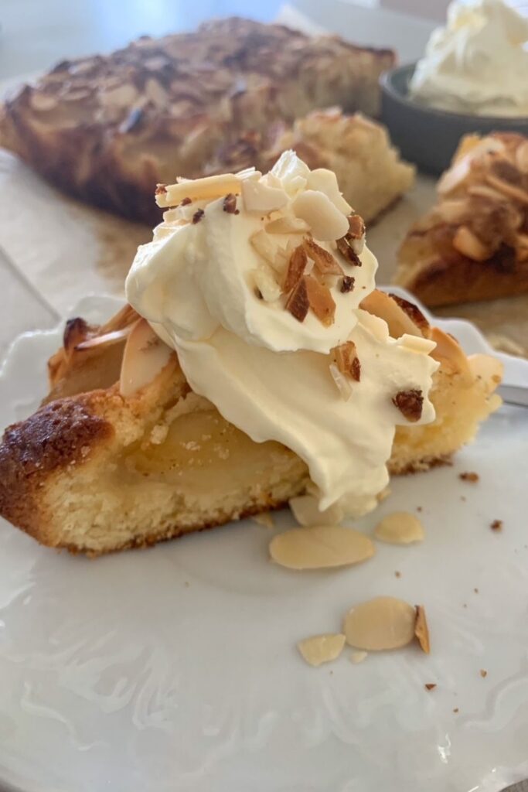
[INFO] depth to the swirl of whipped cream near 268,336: 191 millimetres
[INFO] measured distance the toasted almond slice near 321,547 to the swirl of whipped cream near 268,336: 44 millimetres
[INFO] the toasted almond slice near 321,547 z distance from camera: 211 millimetres
